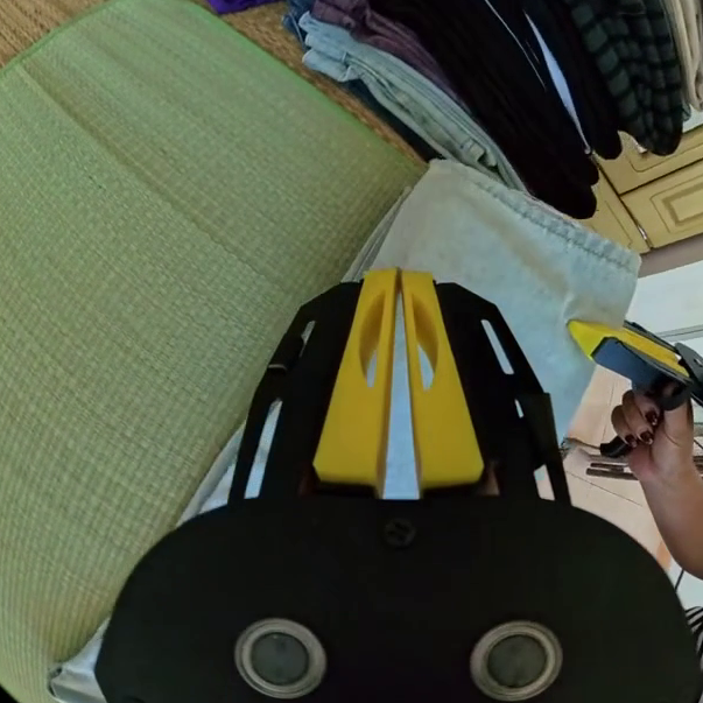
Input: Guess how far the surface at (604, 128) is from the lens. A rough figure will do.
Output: Seen from the camera, the surface at (604, 128) lies at a depth of 0.23 metres.
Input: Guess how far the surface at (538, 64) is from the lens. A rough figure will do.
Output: Seen from the camera, the surface at (538, 64) lies at a depth of 0.21 metres.
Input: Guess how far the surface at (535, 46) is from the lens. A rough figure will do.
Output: Seen from the camera, the surface at (535, 46) lies at a depth of 0.19 metres.
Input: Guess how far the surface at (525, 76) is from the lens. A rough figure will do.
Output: Seen from the camera, the surface at (525, 76) lies at a depth of 0.22 metres.
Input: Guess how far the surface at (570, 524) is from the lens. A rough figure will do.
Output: Seen from the camera, the surface at (570, 524) lies at a depth of 0.05 metres.
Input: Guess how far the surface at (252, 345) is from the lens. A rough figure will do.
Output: Seen from the camera, the surface at (252, 345) lies at a depth of 0.27 metres.
